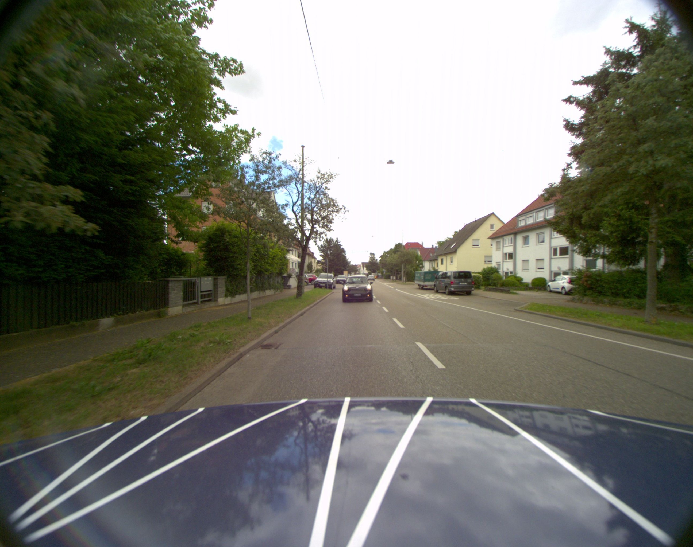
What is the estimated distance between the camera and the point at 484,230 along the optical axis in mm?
40241

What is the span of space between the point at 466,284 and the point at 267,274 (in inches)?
574

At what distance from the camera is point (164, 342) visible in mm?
5375

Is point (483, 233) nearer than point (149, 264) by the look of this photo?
No

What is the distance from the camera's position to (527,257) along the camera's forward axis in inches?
1069

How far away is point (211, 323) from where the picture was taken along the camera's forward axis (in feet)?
25.4

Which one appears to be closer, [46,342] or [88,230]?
[46,342]

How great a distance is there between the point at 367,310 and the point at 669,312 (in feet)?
36.1

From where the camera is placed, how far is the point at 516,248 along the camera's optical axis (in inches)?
1134

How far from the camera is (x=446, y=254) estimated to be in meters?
46.1

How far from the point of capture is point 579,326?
7743 mm

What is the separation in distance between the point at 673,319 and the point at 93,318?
1747cm

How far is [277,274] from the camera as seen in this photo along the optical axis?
18310mm

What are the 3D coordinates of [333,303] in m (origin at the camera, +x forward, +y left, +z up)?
(14.57, 0.88, -1.62)

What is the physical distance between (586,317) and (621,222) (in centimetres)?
407

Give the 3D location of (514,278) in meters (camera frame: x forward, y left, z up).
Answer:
(25.98, -17.82, -0.28)

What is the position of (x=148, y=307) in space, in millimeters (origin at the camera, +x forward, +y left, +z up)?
(7292, 5969, -936)

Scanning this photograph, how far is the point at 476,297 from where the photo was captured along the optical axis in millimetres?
18269

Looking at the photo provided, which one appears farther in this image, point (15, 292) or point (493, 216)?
point (493, 216)

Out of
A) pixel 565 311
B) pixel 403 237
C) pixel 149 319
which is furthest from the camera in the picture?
pixel 403 237

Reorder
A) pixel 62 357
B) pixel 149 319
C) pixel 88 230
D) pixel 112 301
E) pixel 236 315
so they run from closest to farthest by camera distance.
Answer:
1. pixel 62 357
2. pixel 88 230
3. pixel 112 301
4. pixel 149 319
5. pixel 236 315

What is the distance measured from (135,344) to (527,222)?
34.2 meters

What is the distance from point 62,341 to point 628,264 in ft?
58.9
